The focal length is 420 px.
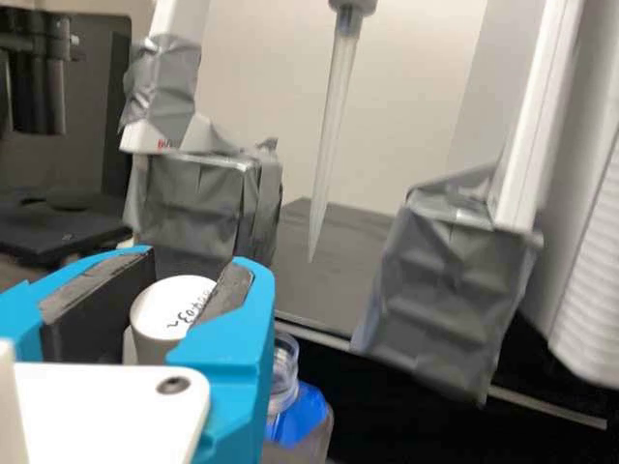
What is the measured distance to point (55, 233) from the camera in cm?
38.8

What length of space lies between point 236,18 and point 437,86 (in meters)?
0.416

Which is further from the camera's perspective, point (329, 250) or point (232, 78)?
point (232, 78)

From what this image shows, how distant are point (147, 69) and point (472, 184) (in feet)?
0.860

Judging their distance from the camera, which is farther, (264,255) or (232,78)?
(232,78)

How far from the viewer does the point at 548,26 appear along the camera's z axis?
24.3 cm

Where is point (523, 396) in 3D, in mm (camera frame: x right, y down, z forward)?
(150, 115, 299)

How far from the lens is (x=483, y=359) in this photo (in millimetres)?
273

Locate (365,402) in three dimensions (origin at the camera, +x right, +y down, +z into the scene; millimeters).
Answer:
(44, 133, 332)

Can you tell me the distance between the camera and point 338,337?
0.337 meters

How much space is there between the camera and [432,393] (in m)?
0.316

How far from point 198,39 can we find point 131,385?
342 mm

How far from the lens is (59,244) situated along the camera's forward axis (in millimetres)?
366

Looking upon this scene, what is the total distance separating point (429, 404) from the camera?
1.047 ft

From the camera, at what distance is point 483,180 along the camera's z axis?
1.073 ft

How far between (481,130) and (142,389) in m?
0.441

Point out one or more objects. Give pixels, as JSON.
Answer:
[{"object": "bottle", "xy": [290, 411]}, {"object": "white cap", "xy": [172, 311]}]

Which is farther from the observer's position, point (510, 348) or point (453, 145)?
point (453, 145)
